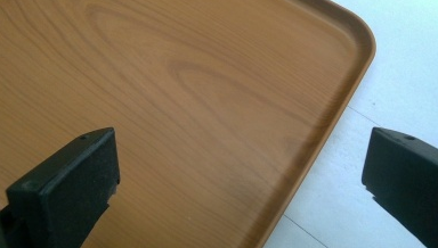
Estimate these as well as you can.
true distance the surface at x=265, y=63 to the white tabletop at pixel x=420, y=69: 13.1 cm
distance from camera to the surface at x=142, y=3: 20.5 cm
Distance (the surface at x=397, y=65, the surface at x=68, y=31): 26.7 cm
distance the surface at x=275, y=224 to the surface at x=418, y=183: 8.4 cm
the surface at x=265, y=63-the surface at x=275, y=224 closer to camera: the surface at x=275, y=224
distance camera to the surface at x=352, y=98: 19.1 cm
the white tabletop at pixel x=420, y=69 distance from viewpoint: 20.4 cm
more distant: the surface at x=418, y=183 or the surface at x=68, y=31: the surface at x=68, y=31
